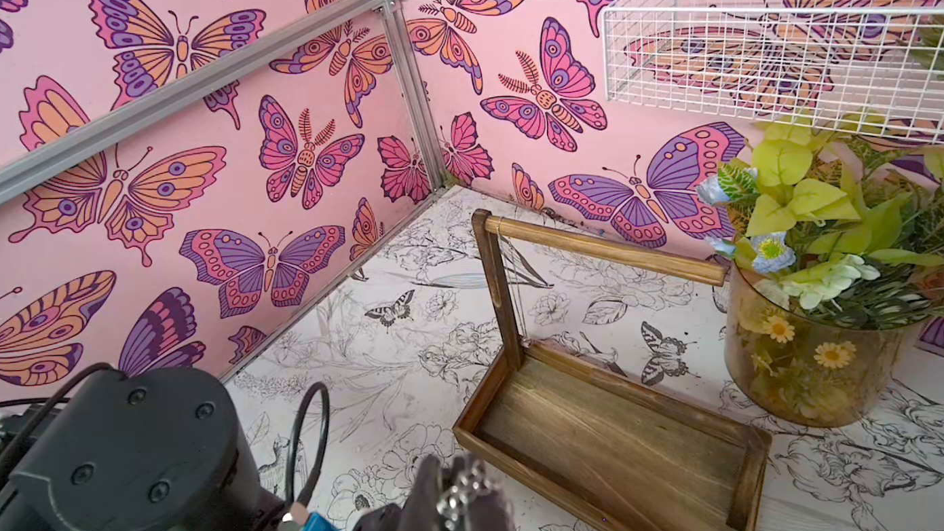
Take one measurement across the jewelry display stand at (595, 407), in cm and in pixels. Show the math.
True size ≈ 31.9 cm
Edges: (481, 380), (769, 448)
Apparent size = √((769 - 481)² + (448 - 380)²) = 296 px
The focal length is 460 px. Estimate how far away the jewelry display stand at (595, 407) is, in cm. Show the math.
Distance from the camera = focal length · true size / apparent size = 460 · 31.9 / 296 = 49.6 cm
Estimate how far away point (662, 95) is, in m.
0.61
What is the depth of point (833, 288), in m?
0.41
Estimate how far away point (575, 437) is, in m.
0.54
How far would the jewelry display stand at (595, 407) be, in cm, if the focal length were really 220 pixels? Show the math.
Distance from the camera = focal length · true size / apparent size = 220 · 31.9 / 296 = 23.7 cm
